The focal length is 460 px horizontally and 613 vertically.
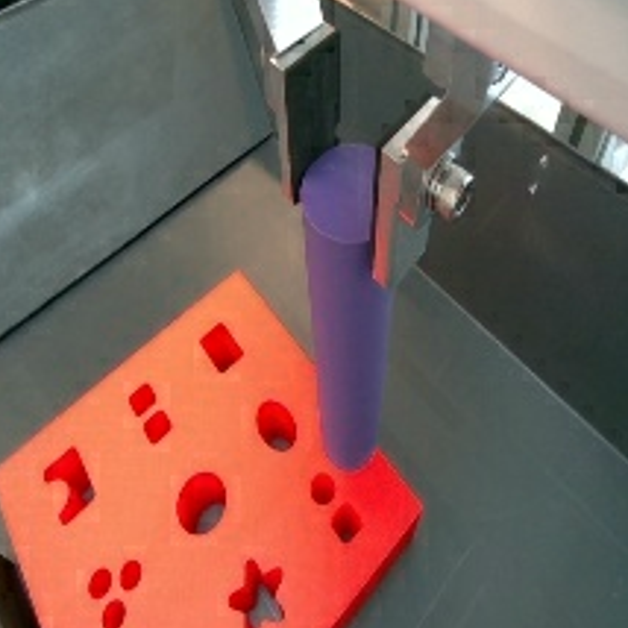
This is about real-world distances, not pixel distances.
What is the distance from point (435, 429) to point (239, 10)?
0.45m

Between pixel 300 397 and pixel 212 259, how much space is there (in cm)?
19.4

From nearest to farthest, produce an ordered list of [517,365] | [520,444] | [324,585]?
1. [324,585]
2. [520,444]
3. [517,365]

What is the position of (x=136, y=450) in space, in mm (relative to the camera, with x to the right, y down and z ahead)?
(-135, 78, 353)

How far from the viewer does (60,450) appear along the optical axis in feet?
1.17

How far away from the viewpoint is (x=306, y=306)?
47.0 cm

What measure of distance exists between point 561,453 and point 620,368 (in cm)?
7.2

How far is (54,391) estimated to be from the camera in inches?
17.09

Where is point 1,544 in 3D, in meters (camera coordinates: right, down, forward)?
(-0.250, 0.139, 0.371)

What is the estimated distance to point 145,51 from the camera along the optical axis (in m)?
0.52

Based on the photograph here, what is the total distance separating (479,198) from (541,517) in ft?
0.68

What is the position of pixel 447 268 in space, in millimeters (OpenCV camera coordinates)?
(135, -35, 460)

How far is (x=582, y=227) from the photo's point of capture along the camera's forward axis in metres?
0.34

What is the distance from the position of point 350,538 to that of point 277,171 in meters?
0.35

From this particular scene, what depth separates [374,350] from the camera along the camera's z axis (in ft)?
0.59

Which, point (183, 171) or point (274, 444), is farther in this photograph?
point (183, 171)

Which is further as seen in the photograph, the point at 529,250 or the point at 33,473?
the point at 529,250

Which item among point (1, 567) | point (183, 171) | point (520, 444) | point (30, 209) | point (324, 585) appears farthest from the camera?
point (183, 171)

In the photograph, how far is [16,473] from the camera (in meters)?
0.35

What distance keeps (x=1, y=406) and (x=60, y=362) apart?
0.06 metres

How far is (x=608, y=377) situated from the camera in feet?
1.21

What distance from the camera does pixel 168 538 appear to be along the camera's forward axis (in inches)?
12.65

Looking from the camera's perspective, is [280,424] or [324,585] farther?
[280,424]
